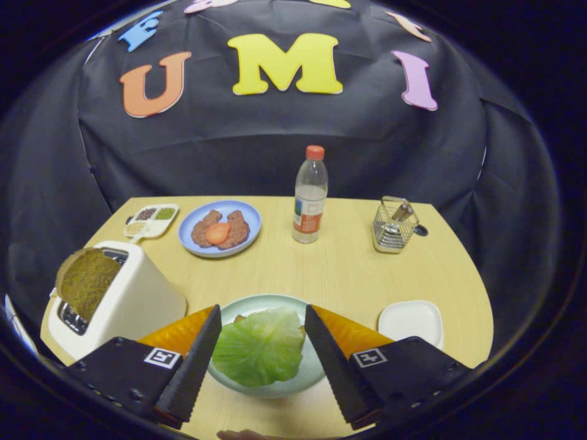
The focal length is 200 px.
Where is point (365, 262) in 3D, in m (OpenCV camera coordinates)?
(0.157, 0.101, 0.391)

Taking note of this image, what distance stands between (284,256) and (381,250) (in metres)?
0.221

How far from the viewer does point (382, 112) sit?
520mm

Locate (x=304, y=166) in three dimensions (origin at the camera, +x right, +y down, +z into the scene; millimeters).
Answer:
(21, -110, 343)

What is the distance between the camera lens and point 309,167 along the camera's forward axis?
33.6 centimetres

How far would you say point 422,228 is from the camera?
1.598 ft

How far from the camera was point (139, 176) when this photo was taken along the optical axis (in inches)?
24.57

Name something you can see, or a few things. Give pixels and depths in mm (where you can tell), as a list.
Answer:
- small white divided dish [151,220]: 450 mm
- small white tray [411,322]: 258 mm
- clear water bottle [310,195]
- white toaster [126,299]: 132 mm
- leafy greens [258,346]: 202 mm
- wire holder [394,225]

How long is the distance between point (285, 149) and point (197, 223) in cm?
39.8

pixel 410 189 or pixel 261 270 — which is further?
pixel 410 189

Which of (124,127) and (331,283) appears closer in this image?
(331,283)

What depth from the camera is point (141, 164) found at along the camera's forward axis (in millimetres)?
590

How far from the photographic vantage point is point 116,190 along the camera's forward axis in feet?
2.087

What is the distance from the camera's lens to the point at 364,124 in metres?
0.561

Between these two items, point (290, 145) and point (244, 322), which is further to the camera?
point (290, 145)

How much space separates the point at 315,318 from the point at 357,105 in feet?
2.213

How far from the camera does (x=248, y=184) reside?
701 millimetres

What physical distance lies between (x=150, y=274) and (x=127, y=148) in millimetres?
736
